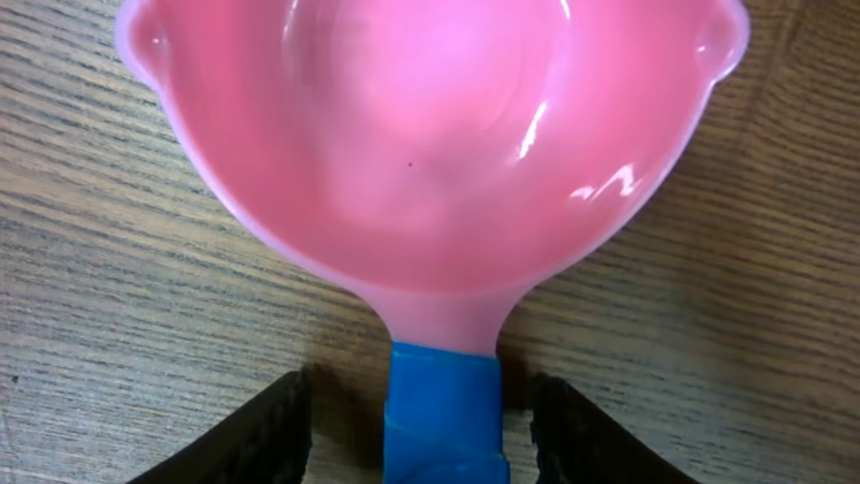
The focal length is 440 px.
**Find the distance between the scoop and the camera.**
88 mm

**Do the fingers need to come up or go down in the wrist cam's view to aim at the scoop?**
Up

